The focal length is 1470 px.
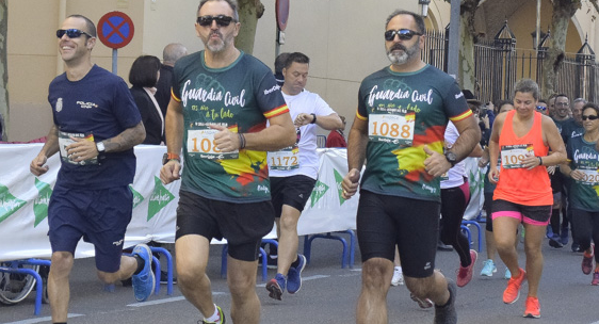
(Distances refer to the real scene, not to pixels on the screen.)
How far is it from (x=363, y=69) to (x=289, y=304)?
22224mm

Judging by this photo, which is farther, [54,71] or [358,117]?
[54,71]

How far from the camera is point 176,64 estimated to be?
7.43 m

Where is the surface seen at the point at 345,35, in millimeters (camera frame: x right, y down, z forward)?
(1026, -2796, 32660)

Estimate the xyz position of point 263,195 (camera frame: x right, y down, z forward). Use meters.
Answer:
(-0.18, 0.17, 7.25)

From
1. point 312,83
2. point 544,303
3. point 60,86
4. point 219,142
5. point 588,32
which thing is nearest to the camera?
point 219,142

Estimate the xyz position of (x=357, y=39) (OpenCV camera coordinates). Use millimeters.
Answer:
(1307, -2748, 33227)

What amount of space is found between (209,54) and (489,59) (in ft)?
106

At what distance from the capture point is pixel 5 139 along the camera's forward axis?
14.2 metres

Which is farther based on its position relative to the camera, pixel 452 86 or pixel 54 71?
pixel 54 71

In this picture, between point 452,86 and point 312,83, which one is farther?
point 312,83

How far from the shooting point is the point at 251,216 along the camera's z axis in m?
7.17

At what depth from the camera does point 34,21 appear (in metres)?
25.7

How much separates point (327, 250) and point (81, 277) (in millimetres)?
4804

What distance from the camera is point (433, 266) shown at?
7.77 m

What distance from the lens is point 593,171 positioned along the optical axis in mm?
14411

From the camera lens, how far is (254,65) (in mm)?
7257

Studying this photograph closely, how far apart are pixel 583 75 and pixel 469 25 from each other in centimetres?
1868

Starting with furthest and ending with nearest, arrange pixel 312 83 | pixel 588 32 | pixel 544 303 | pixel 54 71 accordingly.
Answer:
pixel 588 32 → pixel 312 83 → pixel 54 71 → pixel 544 303

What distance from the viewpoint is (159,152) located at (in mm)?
12934

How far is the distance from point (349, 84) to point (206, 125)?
25.9 m

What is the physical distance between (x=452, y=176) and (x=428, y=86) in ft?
18.6

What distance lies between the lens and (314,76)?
31.3 m
